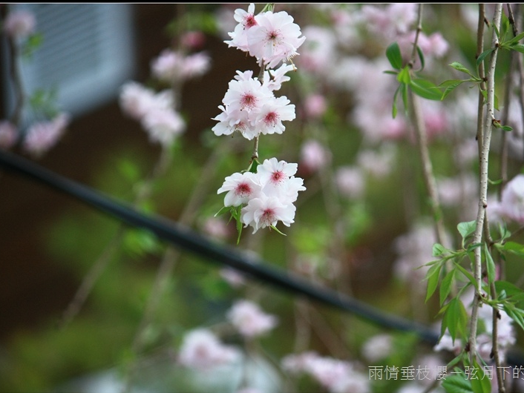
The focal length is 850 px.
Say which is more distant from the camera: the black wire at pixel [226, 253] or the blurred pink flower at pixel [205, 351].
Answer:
It's the blurred pink flower.
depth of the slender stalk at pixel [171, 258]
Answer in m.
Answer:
The camera is 0.830 m from the slender stalk at pixel [171, 258].
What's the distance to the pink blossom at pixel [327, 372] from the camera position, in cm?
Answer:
Roughly 80.9 cm.
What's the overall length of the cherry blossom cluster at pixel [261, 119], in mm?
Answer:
Approximately 124 mm.
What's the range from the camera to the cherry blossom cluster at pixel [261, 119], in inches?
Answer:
Roughly 18.8 in from the viewpoint.
